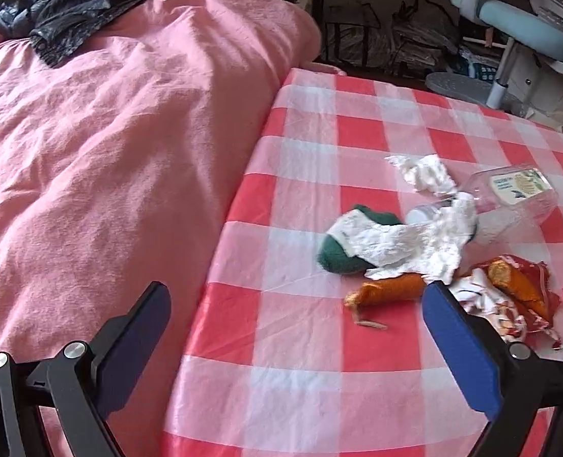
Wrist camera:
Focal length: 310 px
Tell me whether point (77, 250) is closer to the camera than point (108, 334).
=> No.
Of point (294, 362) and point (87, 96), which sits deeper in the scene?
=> point (87, 96)
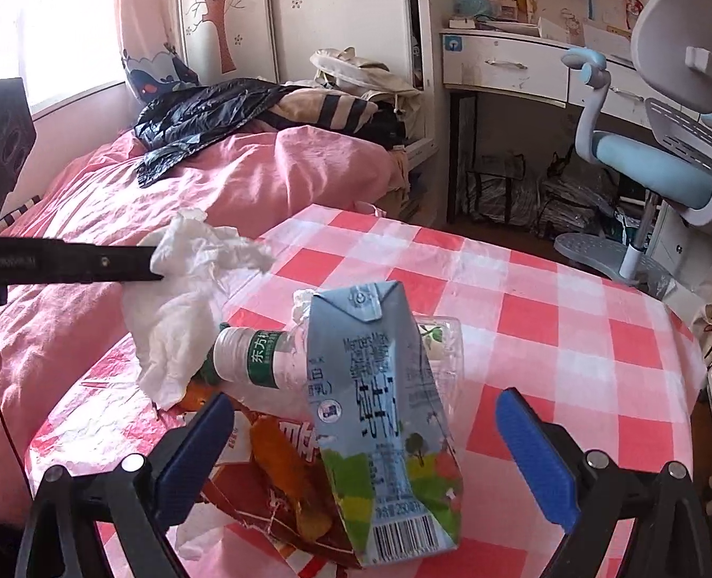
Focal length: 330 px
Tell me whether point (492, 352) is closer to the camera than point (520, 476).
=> No.
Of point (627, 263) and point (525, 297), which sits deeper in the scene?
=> point (627, 263)
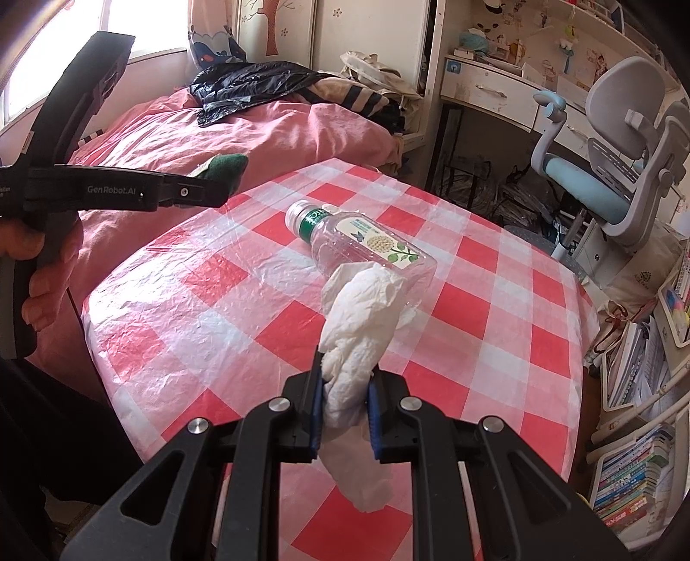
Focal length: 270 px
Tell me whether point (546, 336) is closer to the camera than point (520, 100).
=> Yes.
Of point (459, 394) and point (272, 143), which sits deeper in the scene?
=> point (272, 143)
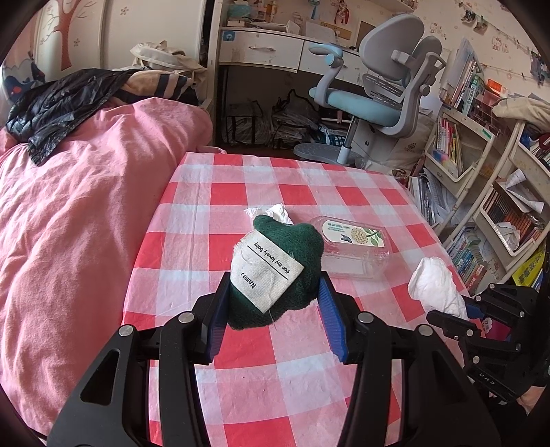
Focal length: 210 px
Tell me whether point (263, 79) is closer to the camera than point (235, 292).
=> No.
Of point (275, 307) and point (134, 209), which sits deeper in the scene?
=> point (134, 209)
